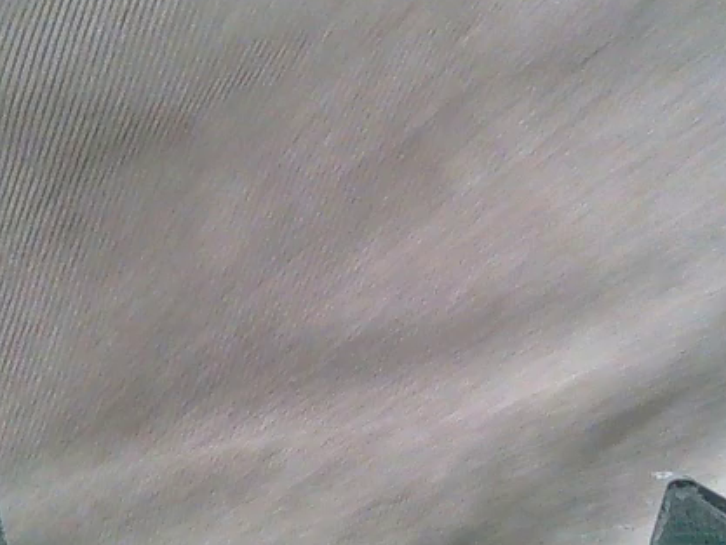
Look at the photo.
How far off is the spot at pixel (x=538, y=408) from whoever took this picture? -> It's 16.8 cm away.
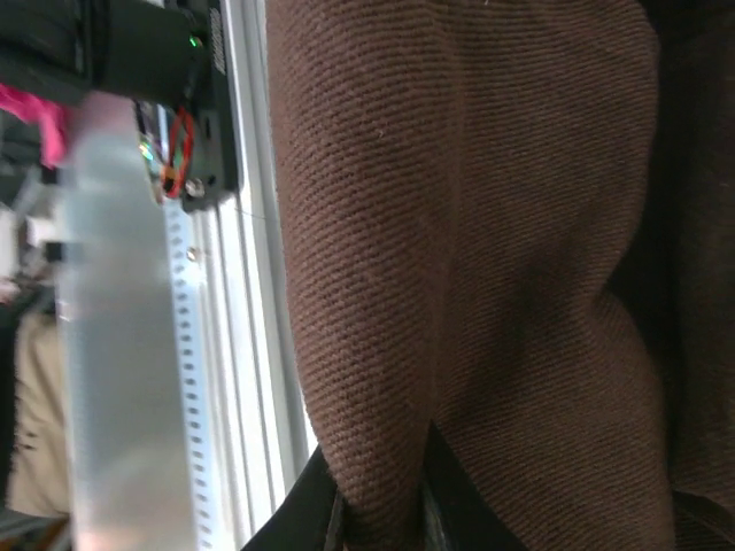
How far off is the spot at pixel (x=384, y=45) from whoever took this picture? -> It's 6.4 cm away.
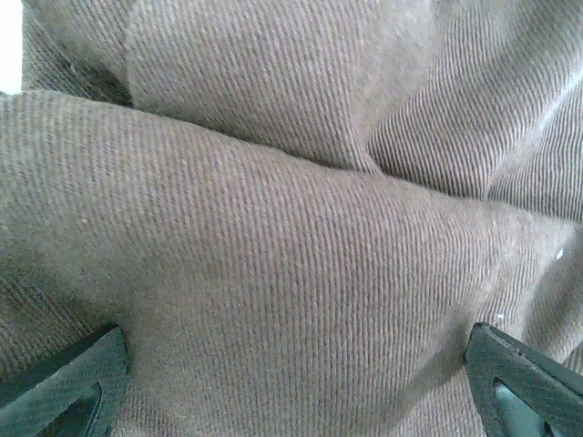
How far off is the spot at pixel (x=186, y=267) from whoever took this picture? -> It's 8.0 cm away.
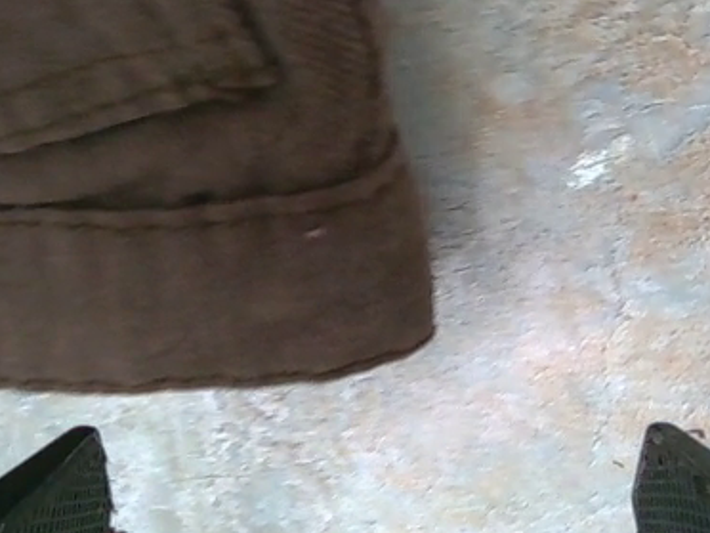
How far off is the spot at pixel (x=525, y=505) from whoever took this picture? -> It's 15.7 cm away.
